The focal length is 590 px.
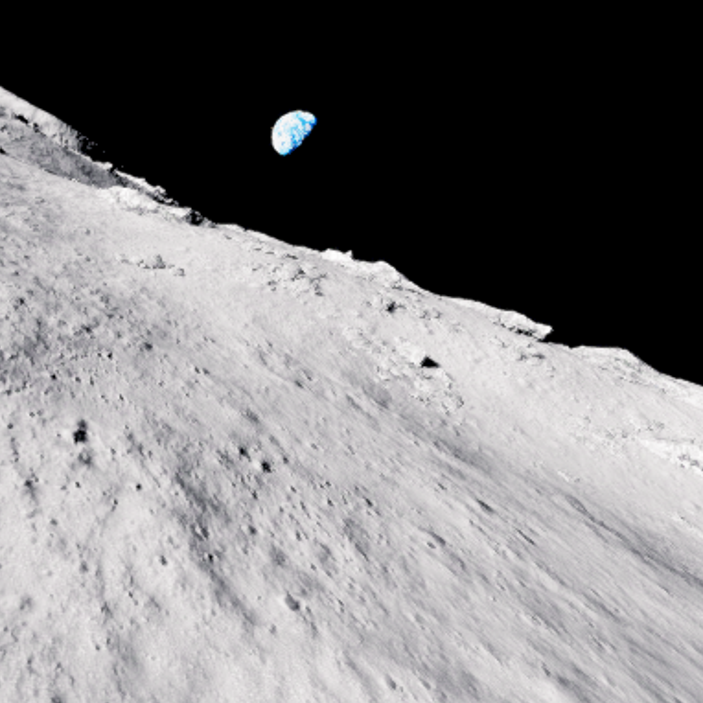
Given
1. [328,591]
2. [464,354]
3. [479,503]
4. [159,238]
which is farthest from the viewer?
[159,238]

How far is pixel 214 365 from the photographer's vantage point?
28.1 meters

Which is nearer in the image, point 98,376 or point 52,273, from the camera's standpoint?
point 98,376

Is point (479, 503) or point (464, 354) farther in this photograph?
point (464, 354)

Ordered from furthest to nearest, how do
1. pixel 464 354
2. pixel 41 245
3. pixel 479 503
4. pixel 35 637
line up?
pixel 464 354
pixel 41 245
pixel 479 503
pixel 35 637

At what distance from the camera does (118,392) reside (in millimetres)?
20168

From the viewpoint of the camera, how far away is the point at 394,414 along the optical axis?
34.2m

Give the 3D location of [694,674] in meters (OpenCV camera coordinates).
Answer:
(9.54, 9.02, 18.18)

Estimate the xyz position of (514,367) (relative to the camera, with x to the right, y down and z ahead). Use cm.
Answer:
(1343, 116, 5118)

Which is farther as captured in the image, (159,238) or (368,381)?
(159,238)

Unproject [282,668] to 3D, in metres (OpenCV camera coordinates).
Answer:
(-1.42, 6.18, 11.88)

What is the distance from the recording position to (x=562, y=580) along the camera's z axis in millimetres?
20871

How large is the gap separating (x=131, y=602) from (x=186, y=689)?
2.14 meters

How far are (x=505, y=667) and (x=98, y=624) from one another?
9.44 meters

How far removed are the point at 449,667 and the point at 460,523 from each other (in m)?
8.41

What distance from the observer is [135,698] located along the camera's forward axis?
9.86m

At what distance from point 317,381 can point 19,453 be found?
20.5m

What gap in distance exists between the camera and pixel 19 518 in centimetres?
1246

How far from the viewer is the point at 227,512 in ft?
53.6

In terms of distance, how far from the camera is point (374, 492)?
2165 centimetres

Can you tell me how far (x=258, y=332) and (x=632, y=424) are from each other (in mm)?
30068

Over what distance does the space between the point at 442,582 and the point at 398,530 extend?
2397mm

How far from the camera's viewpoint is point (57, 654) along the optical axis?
9.90 m
